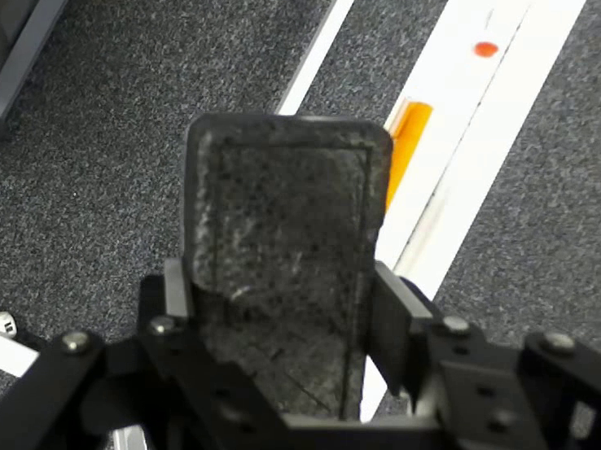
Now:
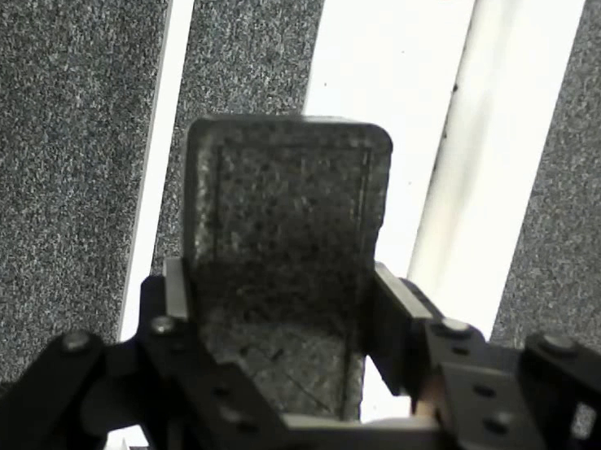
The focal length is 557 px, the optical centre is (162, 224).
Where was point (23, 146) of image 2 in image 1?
[139, 162]
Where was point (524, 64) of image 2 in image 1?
[514, 97]
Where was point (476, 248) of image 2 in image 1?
[472, 179]
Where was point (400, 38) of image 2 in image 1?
[458, 70]
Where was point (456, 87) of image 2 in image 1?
[480, 104]
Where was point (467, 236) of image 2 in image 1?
[469, 172]
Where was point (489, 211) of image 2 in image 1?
[483, 162]
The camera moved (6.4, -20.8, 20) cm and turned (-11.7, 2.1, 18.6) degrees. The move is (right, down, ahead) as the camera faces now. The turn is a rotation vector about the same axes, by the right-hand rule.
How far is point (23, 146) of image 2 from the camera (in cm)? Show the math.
In image 1: (139, 162)
Lens distortion: small
Without the rotation = (139, 162) rotated by (11.7, -2.1, -18.6) degrees = (79, 59)
Parallax in y = 59 - 146 = -87 px
Pixels from centre = 59 - 224 = -165 px
Depth = (focal length × move down - pixels from centre × move ahead) / parallax = (557 × (-20.8) - (-165) × 20) / (-87) = (-11585.6 - (-3300)) / (-87) = -8285.6 / (-87) = 95.2 cm
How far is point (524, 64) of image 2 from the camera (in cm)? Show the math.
In image 1: (514, 97)
Lens distortion: small
Without the rotation = (514, 97) rotated by (11.7, -2.1, -18.6) degrees = (436, -138)
Parallax in y = -138 - 64 = -202 px
Pixels from centre = -138 - 224 = -362 px
Depth = (focal length × move down - pixels from centre × move ahead) / parallax = (557 × (-20.8) - (-362) × 20) / (-202) = (-11585.6 - (-7240)) / (-202) = -4345.6 / (-202) = 21.5 cm
